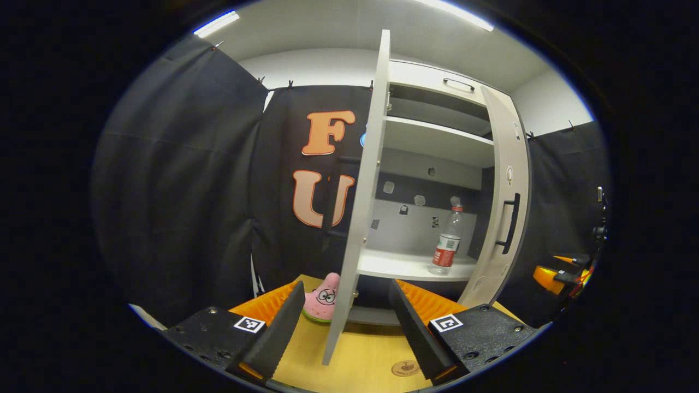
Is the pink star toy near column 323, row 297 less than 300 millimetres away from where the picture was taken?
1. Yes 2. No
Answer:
2. No
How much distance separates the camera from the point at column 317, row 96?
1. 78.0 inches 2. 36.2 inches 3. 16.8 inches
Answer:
2. 36.2 inches
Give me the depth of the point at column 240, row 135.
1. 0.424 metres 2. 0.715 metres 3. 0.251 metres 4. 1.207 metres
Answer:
2. 0.715 metres
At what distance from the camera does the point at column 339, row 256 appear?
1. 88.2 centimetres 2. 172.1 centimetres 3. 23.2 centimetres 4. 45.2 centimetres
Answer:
1. 88.2 centimetres
